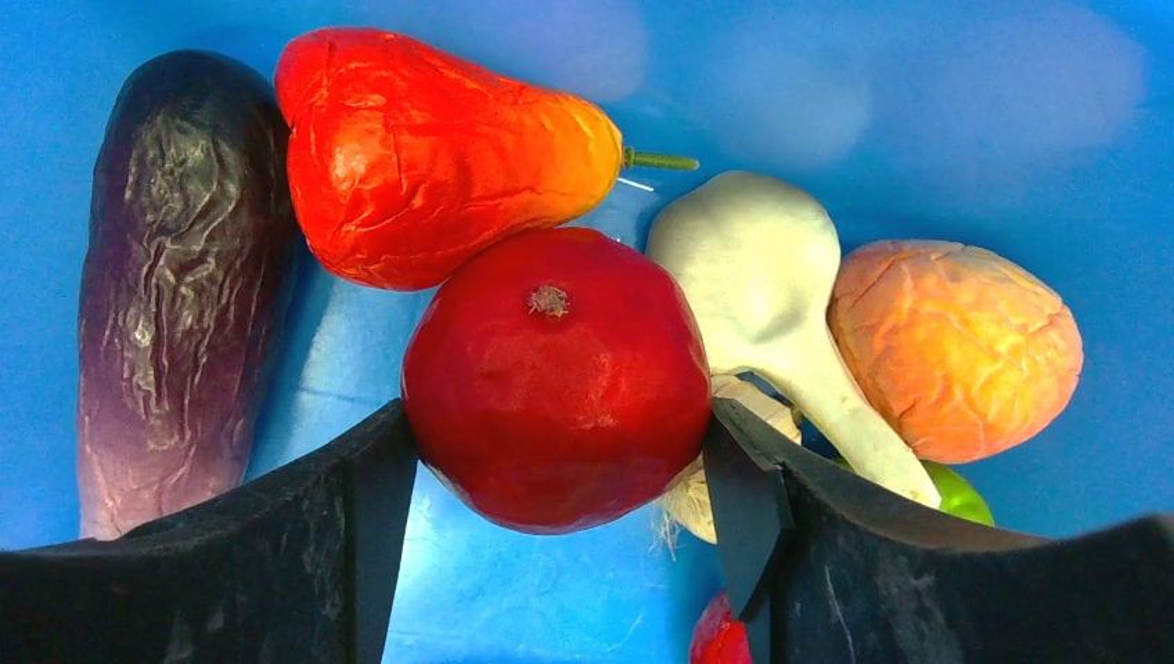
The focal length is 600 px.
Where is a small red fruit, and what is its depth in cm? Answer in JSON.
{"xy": [555, 386], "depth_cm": 11.4}
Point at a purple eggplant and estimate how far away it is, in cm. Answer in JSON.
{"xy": [188, 270], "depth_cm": 12.6}
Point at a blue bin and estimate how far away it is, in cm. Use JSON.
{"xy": [886, 118], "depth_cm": 15.7}
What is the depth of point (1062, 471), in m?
0.169
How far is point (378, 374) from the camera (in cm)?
17.9
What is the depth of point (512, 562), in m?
0.198
